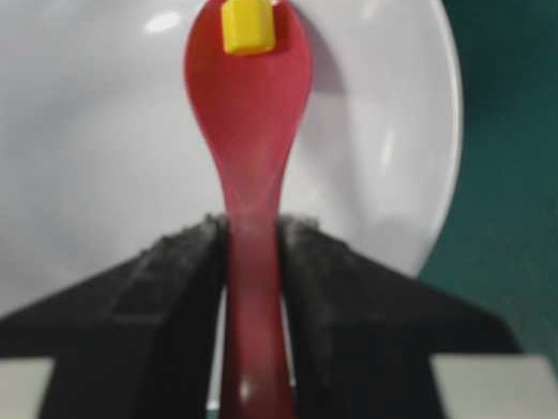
how far apart the surface at (377, 17) and the surface at (352, 154)
Use a full sentence.
The vector from the surface at (377, 17) to the surface at (352, 154) has a length of 3.9 centimeters.
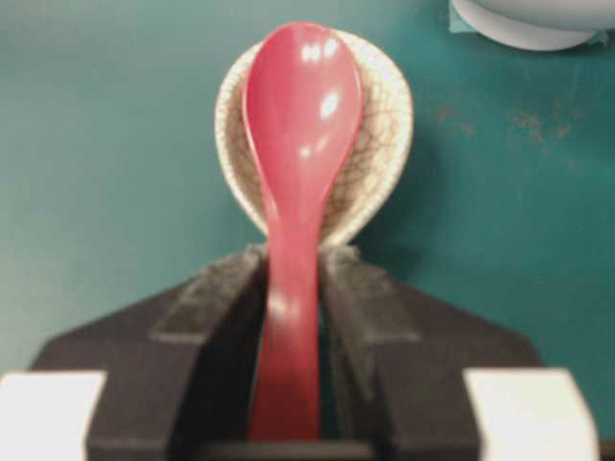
how far apart the surface at (48, 220) and the spoon at (301, 104)
Use a full sentence.
The vector from the surface at (48, 220) to the spoon at (301, 104) has a length of 9.1 centimeters.
